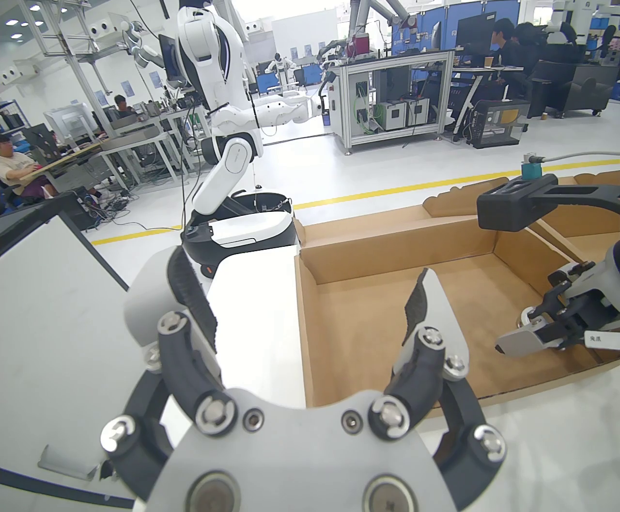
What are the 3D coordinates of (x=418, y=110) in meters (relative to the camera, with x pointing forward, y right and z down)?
(2.627, 1.374, -1.738)

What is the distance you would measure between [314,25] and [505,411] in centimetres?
569.5

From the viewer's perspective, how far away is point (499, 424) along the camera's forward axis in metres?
0.20

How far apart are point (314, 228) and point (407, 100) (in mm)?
2880

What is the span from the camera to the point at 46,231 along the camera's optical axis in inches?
14.81

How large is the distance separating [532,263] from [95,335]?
2.425 ft

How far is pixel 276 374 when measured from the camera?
0.29 meters

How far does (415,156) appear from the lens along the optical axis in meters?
2.41

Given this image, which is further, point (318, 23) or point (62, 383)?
point (318, 23)

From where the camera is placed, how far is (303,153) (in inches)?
119.08

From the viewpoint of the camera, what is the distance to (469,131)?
2539 millimetres

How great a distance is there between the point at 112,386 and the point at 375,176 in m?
2.34

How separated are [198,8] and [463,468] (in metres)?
1.33

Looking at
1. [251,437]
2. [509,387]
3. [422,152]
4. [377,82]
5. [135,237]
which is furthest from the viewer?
[377,82]

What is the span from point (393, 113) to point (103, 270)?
3096 millimetres

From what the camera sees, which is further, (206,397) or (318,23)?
(318,23)

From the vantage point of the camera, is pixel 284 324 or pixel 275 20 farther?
pixel 275 20

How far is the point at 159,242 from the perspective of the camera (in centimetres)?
202.7

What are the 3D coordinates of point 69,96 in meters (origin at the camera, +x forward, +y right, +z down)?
(3.689, -4.122, -2.876)

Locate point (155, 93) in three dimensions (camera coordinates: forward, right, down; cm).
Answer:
(400.3, -266.0, -300.6)

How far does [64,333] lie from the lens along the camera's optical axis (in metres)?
0.38

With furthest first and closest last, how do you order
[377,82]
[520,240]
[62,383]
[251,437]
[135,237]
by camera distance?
[377,82], [135,237], [62,383], [520,240], [251,437]

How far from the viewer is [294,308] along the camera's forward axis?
36.2 centimetres
